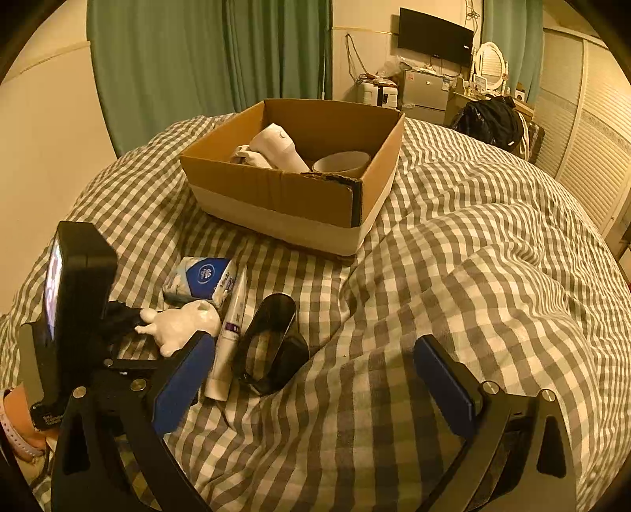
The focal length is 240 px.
Say the depth of the surface at (142, 119).
That's 76.5 cm.

Which one is deeper in the image, the surface at (369, 213) or the surface at (428, 73)?
It's the surface at (428, 73).

What's the 3D distance the surface at (385, 351) to the surface at (369, 213)?
Roughly 13.5 cm in a straight line.

how far away is the surface at (240, 232) from the camera in this shot
It's 28.8 cm away.

